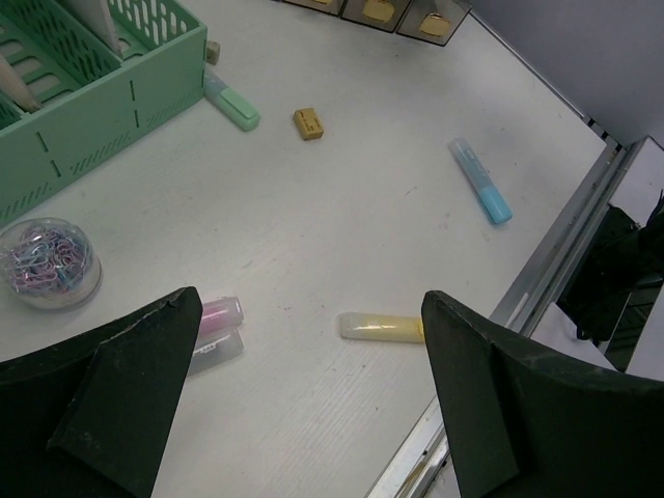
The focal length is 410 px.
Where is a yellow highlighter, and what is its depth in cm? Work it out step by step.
Location: (356, 326)
Edge pixels: (380, 339), (381, 314)
Size in the image = √((381 − 380)² + (339 − 314)²) = 25 px
Physical size ≈ 2.3 cm
Depth = focal length × physical size / size in the image = 410 × 2.3 / 25 = 37.7 cm
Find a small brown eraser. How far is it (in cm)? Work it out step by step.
Location: (309, 127)
Edge pixels: (302, 109), (315, 138)
Size in the image = √((315 − 302)² + (138 − 109)²) = 32 px
Physical size ≈ 3.6 cm
Depth = focal length × physical size / size in the image = 410 × 3.6 / 32 = 46.1 cm
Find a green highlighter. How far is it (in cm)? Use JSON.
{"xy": [220, 93], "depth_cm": 41.3}
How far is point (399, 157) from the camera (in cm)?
47.6
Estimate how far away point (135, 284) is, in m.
0.34
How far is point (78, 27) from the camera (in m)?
0.31
